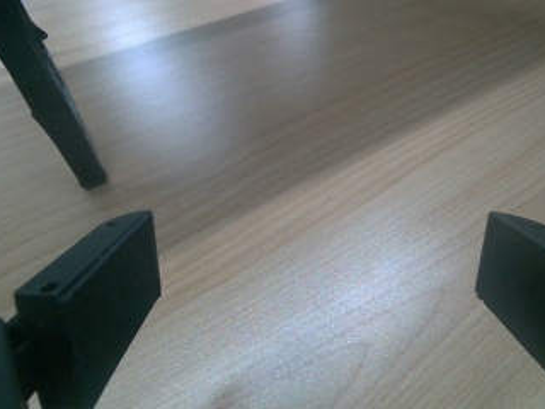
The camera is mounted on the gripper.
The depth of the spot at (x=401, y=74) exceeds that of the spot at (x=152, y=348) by 11.8 cm.
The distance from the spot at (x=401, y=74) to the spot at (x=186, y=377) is 23.5 cm.
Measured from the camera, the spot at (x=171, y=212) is 18.8 cm away.
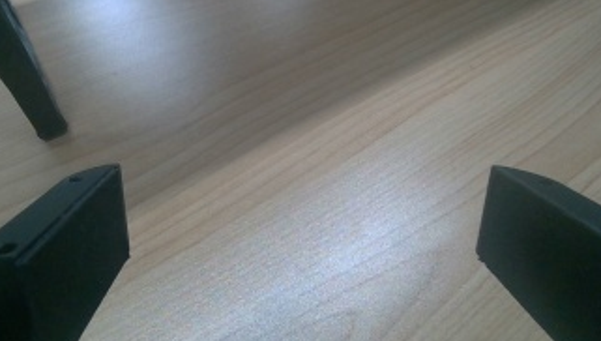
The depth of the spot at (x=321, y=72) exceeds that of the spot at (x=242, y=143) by 3.5 cm.
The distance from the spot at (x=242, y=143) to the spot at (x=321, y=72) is 6.6 cm.
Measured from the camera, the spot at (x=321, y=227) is 16.0 cm away.
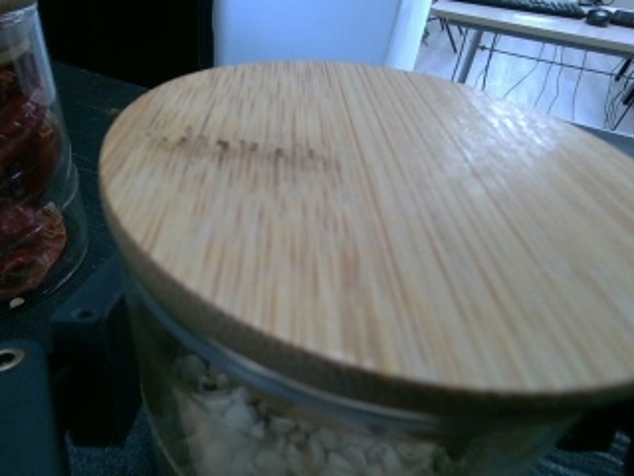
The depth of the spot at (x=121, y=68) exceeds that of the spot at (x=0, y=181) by 124.9 cm.
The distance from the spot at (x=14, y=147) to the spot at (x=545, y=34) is 138.3 cm.
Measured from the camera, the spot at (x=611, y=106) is 275.3 cm away.
